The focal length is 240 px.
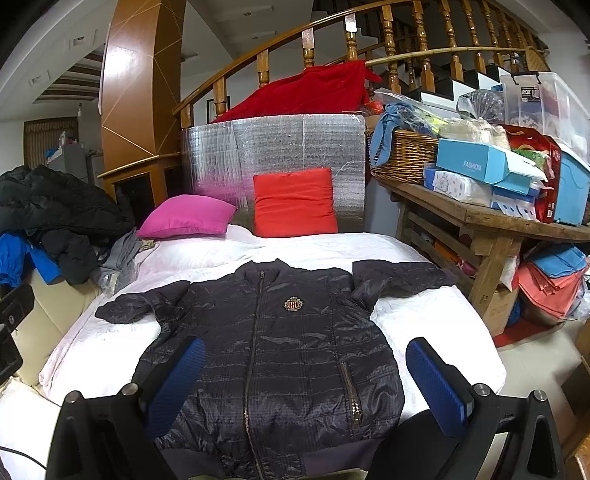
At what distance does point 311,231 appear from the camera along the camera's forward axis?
115.6 cm

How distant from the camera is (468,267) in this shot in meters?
0.859

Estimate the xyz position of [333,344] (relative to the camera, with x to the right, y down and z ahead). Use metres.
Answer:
(0.077, 0.207, 0.447)

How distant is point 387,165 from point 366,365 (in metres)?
0.810

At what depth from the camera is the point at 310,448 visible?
278mm

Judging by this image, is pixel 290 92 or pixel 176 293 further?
pixel 290 92

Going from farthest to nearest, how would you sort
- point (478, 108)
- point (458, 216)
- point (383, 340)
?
point (478, 108), point (458, 216), point (383, 340)

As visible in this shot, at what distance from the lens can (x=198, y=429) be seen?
0.949 feet

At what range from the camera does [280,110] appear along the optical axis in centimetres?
116.7

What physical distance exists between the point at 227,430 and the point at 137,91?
4.745 feet

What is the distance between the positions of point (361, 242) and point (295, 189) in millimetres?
454

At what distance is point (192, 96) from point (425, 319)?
153.3 centimetres

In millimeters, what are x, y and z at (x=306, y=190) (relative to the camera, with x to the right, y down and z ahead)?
(56, -252, 1224)

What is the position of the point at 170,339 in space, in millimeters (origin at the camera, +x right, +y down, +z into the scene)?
(-288, 218, 465)

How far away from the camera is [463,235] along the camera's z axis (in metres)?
0.900

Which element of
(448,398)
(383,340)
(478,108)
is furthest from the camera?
(478,108)

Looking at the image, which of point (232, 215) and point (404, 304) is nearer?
point (404, 304)

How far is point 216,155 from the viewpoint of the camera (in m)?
1.247

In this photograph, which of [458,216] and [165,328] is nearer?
[165,328]

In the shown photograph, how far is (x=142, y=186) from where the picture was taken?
1.070 m

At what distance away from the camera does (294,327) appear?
503mm

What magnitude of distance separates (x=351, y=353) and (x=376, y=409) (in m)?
0.133

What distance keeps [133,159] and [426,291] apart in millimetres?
1415
